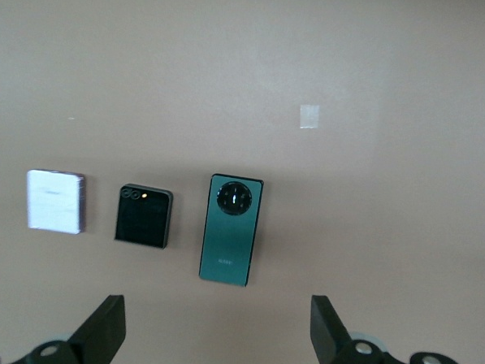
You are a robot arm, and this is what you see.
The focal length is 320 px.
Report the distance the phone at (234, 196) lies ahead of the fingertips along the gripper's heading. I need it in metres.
0.258 metres along the approach axis.
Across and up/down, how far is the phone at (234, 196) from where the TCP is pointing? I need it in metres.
Translate 0.005 metres right and 0.023 metres up.
